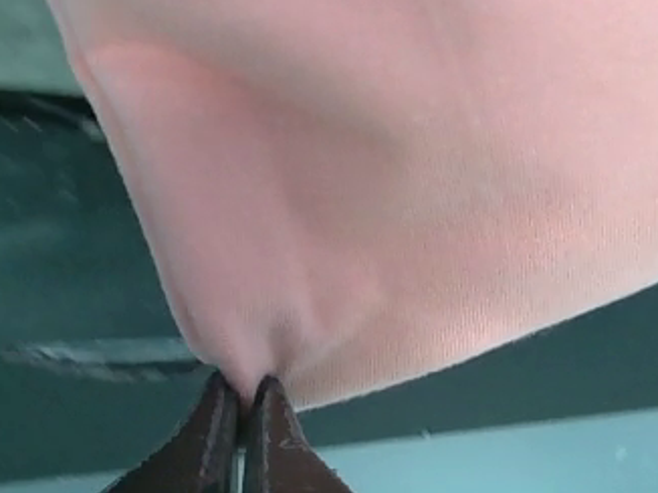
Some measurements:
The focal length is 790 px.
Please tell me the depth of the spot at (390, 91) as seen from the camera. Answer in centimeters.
13.1 cm

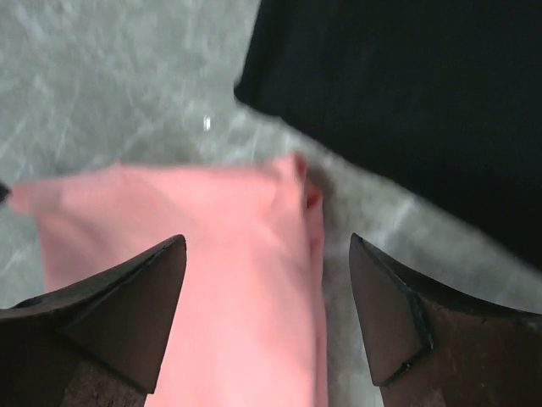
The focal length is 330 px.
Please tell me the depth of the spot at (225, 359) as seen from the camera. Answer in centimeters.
23.7 cm

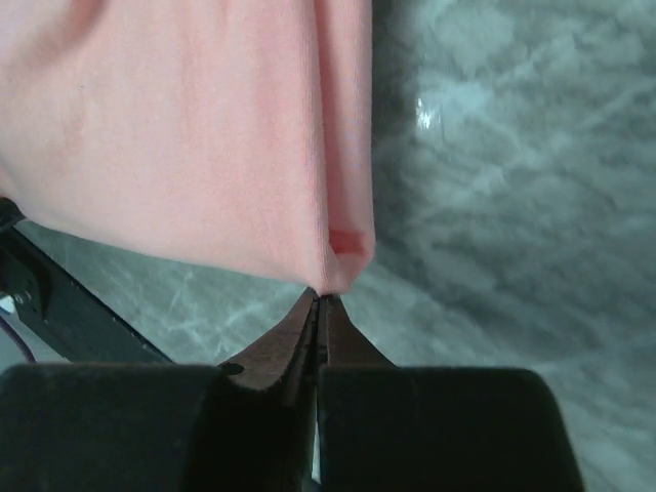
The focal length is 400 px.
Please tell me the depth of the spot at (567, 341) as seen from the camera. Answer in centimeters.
14.6 cm

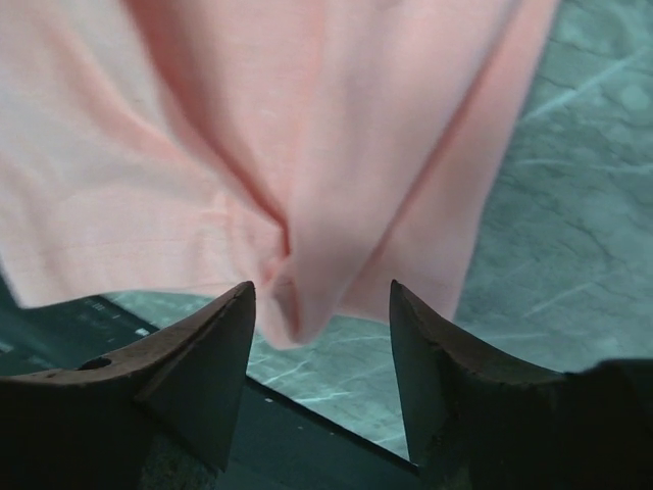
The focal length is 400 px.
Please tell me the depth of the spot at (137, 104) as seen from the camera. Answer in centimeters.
14.6 cm

